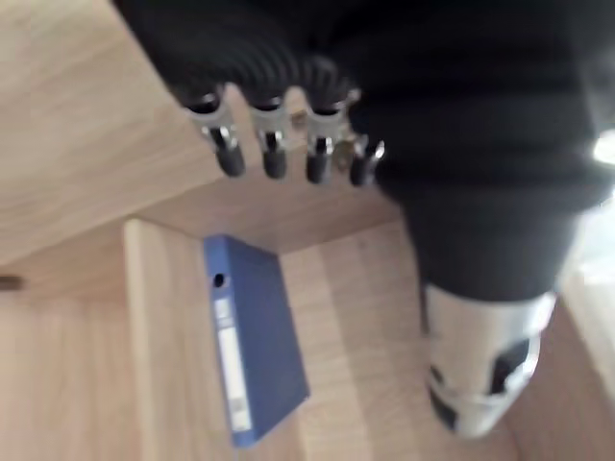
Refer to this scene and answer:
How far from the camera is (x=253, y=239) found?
0.448 metres

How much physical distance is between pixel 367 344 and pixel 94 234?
437mm

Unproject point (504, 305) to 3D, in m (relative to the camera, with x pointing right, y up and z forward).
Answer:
(0.043, -0.016, 0.066)

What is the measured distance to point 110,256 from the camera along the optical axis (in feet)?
1.214

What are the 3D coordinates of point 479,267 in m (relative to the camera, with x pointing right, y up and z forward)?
(0.035, -0.007, 0.061)

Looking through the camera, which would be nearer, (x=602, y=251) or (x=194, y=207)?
(x=602, y=251)

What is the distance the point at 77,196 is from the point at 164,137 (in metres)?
0.115

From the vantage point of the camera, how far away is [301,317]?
0.565 m

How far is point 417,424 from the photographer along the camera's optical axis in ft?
1.551

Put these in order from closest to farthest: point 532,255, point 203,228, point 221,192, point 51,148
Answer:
point 532,255 → point 51,148 → point 221,192 → point 203,228

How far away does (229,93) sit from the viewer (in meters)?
0.201

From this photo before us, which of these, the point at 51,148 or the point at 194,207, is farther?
the point at 194,207

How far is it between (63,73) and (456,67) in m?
0.225

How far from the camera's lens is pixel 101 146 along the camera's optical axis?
0.726ft

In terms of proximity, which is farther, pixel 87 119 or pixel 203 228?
pixel 203 228

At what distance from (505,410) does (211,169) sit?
51.9 cm

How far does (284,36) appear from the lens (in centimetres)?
4.9

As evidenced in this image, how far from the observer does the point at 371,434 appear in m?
0.488

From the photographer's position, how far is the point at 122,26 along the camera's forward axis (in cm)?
15.7

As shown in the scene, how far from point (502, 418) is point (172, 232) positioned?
21.60 inches

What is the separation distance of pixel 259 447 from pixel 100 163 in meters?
0.401

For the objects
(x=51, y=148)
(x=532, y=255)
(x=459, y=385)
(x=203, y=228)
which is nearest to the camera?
(x=532, y=255)

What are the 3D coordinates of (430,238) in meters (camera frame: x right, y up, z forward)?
(0.026, -0.001, 0.064)
